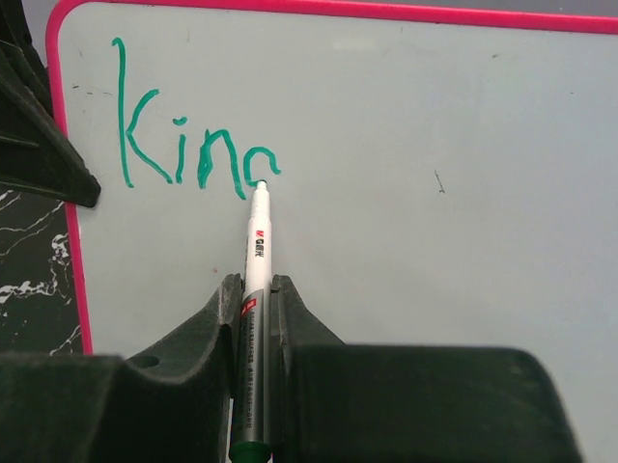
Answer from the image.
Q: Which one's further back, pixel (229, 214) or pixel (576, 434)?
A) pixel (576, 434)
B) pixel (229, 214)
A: A)
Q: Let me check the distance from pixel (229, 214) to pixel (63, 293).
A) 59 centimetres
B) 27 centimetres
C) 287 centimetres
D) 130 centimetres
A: B)
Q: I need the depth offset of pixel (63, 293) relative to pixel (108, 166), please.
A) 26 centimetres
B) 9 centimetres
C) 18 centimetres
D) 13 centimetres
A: C)
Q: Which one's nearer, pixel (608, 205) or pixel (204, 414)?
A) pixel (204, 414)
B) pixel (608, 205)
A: A)
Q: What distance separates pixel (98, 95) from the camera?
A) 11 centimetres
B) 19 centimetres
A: B)
